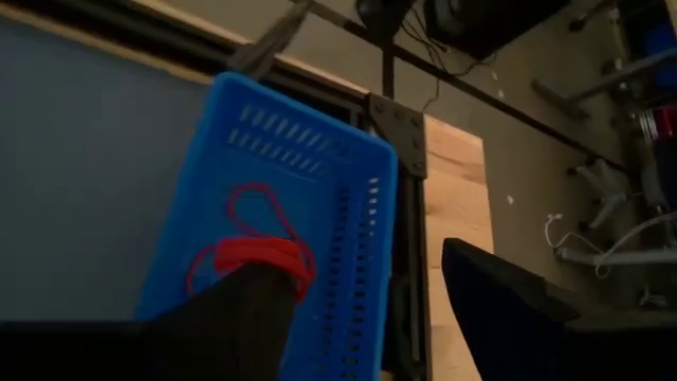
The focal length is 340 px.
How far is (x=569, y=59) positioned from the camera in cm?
285.8

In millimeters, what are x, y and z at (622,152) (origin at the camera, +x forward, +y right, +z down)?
(2992, 2468, -352)

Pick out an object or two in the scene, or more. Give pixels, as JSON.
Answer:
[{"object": "red rubber band", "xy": [254, 246]}]

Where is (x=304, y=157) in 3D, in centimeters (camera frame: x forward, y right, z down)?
(22.5, -2.4, -2.3)

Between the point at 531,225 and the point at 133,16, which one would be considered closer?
the point at 133,16

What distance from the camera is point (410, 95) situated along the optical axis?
1661mm

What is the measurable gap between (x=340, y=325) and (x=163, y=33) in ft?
0.667

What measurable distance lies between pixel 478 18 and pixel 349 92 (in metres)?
1.800

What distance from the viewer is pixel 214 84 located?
0.164 meters

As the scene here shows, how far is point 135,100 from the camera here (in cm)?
19.7

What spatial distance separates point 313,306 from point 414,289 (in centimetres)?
7.7

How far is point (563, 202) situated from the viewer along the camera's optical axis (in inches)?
86.61

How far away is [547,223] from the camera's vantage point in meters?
2.030

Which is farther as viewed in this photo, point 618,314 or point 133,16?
point 133,16

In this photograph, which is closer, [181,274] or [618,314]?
[618,314]

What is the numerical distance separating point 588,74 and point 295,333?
3.721 meters

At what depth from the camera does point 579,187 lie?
7.782ft

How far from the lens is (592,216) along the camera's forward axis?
2.372m
